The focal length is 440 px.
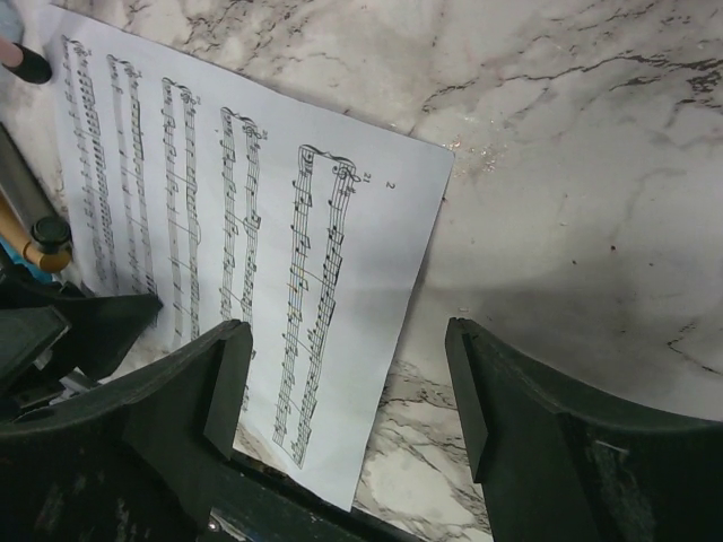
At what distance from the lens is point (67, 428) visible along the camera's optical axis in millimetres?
63

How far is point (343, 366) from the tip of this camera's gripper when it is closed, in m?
0.063

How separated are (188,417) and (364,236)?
3.81 inches

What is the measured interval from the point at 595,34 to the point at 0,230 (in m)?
0.471

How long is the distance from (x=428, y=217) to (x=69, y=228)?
34.3cm

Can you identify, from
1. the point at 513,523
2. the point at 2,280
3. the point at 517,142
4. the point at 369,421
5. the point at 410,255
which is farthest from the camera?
the point at 2,280

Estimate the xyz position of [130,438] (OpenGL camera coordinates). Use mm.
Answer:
(-40, -28, -76)

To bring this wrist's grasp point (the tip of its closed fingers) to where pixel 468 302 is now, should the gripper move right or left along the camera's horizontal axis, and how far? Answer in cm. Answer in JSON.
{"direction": "right", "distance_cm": 4.2}

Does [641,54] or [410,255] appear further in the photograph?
[410,255]

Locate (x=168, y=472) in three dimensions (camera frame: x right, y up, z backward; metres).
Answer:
(-0.040, -0.040, -0.089)

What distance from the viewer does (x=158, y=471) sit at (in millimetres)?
86

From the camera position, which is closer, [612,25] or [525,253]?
[612,25]

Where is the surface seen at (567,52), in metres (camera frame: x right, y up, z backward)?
(0.052, 0.057, -0.112)

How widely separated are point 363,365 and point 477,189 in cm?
9.7

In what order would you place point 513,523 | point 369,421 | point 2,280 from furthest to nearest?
point 2,280
point 369,421
point 513,523

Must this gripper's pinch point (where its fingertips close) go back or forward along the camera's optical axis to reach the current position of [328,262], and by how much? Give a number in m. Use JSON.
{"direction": "forward", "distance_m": 0.042}

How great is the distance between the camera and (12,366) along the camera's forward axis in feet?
0.697

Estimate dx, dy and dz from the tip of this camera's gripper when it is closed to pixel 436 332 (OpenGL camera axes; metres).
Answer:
(0.033, -0.003, -0.019)

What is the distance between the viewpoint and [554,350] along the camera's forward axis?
5.57 inches

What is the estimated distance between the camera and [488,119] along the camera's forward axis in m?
0.130

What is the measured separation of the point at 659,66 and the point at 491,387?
0.278 ft

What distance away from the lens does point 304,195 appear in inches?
7.35

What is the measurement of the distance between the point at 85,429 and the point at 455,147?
120 mm

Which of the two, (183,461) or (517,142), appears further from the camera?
(517,142)

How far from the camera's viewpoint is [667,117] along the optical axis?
104 mm

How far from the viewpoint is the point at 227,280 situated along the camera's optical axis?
0.803ft

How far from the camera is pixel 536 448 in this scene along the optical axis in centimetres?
7.6
